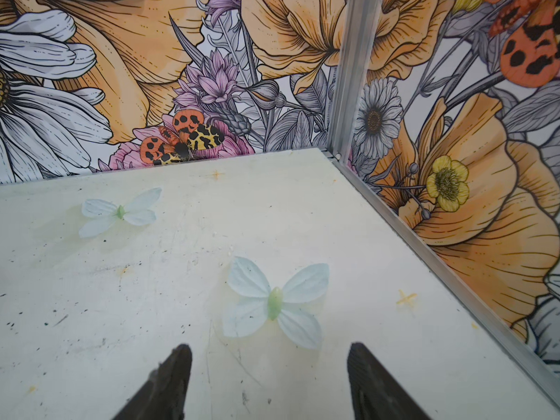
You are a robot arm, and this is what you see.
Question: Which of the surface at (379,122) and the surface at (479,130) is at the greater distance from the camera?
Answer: The surface at (379,122) is the more distant one.

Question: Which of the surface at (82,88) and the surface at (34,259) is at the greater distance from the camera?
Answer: The surface at (82,88) is the more distant one.

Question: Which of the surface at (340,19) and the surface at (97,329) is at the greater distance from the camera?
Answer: The surface at (340,19) is the more distant one.

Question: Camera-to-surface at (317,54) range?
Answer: The camera is 41.6 cm from the surface at (317,54).

